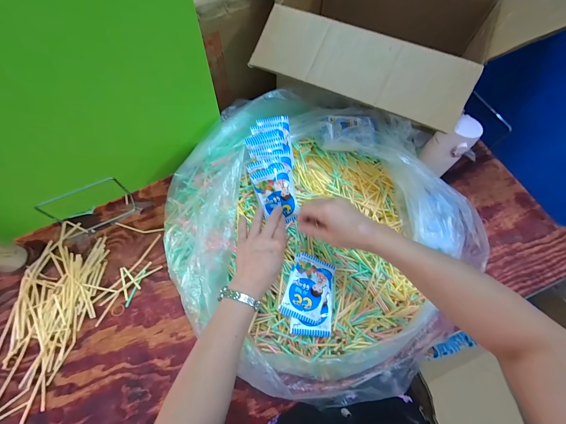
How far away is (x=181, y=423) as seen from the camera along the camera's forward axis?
27.8cm

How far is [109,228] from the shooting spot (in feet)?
1.798

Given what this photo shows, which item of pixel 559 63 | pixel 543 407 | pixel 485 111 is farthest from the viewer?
pixel 485 111

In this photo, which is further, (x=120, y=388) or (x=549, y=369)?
(x=120, y=388)

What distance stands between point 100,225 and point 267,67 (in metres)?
0.476

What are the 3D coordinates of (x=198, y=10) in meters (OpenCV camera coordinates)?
(-0.157, -0.376, 0.478)

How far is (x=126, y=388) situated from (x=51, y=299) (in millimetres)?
215

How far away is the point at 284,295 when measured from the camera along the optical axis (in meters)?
0.438

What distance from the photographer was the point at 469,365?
25.52 inches

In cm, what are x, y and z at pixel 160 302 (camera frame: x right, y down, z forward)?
(-23.5, 17.4, 49.5)

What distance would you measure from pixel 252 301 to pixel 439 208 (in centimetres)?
37.3

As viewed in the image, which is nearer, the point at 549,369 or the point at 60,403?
the point at 549,369

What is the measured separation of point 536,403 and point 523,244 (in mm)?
454

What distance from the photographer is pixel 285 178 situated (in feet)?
1.535

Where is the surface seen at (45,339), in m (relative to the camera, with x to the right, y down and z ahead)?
(-0.415, 0.224, 0.449)

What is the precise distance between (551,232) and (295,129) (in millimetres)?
626

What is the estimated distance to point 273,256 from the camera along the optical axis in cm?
39.7

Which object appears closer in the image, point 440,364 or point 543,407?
point 543,407

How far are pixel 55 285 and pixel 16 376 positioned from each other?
15.2 cm

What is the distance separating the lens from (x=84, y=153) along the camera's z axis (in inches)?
28.21

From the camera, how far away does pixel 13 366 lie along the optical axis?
44.2 centimetres

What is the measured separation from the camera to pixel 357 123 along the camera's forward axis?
1.819 feet

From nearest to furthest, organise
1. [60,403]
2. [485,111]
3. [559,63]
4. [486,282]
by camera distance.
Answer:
1. [486,282]
2. [60,403]
3. [559,63]
4. [485,111]
